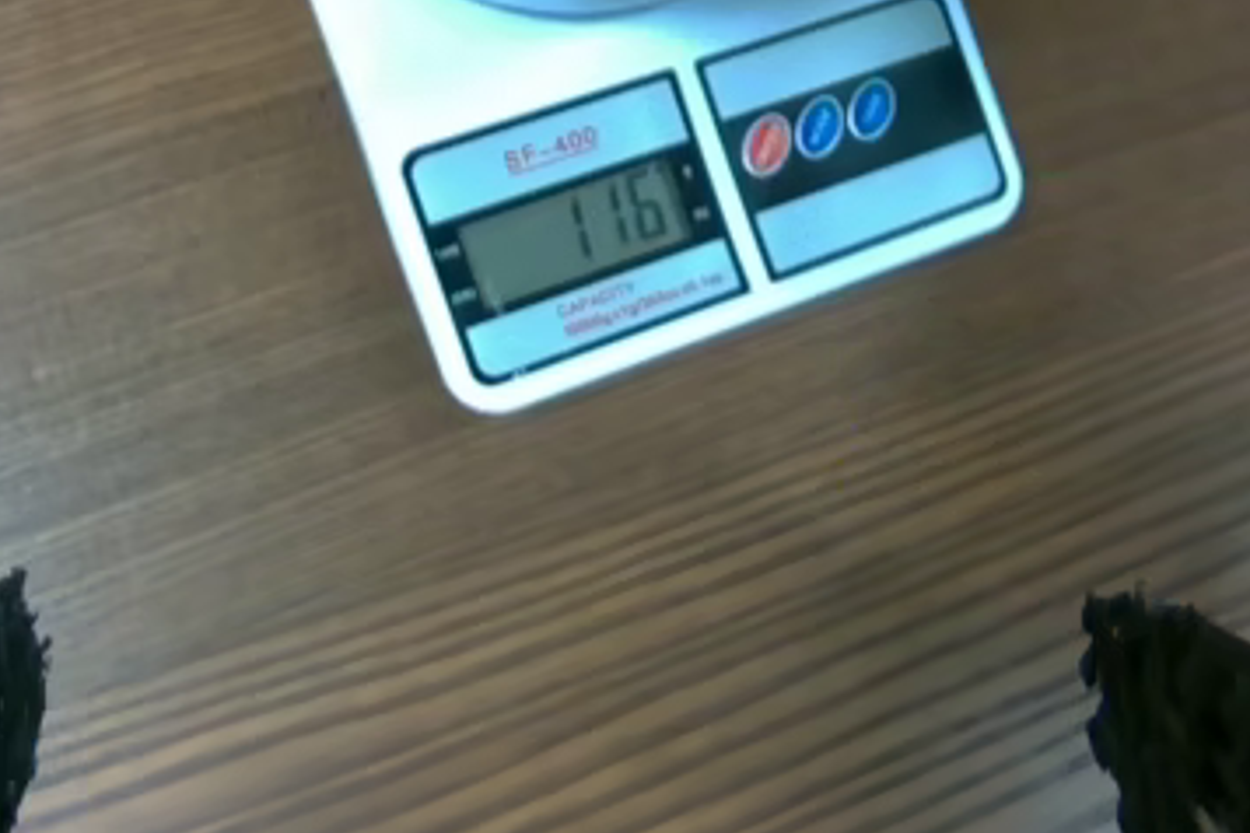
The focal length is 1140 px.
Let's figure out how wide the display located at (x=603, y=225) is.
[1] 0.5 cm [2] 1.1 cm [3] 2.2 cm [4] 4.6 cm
[3] 2.2 cm
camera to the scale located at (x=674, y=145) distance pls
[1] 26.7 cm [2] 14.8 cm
[1] 26.7 cm
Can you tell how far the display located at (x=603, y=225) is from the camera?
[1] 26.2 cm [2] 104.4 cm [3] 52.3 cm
[1] 26.2 cm
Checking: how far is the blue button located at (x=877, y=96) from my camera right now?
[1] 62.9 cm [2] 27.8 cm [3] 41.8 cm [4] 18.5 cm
[2] 27.8 cm
